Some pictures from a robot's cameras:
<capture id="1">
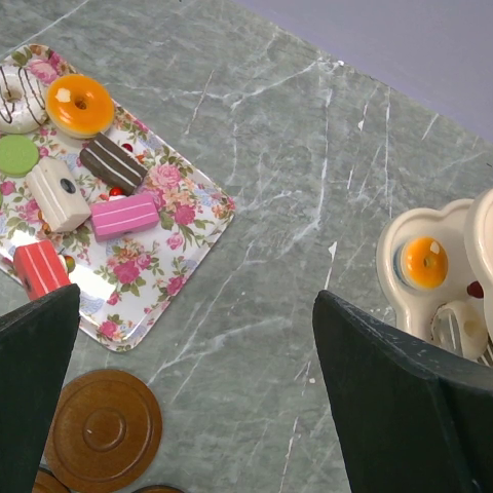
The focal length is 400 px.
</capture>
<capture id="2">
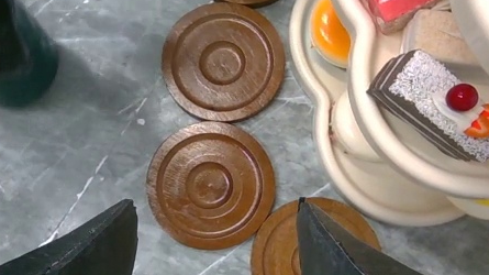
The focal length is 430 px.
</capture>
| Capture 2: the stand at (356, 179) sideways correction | Right 4.3 inches. |
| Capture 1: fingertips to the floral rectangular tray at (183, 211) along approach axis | 9.5 inches. |
